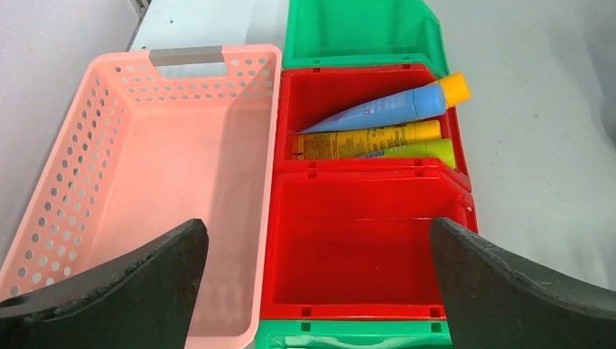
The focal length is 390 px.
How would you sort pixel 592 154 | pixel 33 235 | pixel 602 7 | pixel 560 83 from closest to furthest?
pixel 33 235
pixel 592 154
pixel 560 83
pixel 602 7

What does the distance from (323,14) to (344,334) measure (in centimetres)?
36.1

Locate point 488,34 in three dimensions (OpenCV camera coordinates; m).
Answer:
(0.235, -0.182, 0.499)

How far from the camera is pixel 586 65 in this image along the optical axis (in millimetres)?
455

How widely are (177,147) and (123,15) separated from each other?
30.4cm

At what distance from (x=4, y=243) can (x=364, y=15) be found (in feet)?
1.551

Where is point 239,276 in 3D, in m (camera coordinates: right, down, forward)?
(-0.064, 0.095, 0.365)

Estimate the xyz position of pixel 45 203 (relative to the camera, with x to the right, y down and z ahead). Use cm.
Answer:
(-23.1, 2.6, 34.7)

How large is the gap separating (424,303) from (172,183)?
0.936ft

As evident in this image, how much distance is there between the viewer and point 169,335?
11.4 cm

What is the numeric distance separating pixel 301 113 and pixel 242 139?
8.0 cm

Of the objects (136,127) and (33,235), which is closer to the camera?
(33,235)

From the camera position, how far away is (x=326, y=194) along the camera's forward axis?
33.9 cm

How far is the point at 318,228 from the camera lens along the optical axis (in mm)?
379

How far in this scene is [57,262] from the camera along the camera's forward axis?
1.170 feet

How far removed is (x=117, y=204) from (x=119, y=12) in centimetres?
34.7

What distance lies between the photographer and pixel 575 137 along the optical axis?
406mm

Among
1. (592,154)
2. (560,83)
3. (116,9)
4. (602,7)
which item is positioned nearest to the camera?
(592,154)

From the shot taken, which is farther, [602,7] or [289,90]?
[602,7]

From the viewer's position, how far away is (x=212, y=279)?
366 millimetres

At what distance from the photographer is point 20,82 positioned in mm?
440

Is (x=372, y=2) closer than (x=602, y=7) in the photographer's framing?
Yes

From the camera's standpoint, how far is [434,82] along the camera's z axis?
1.243 feet
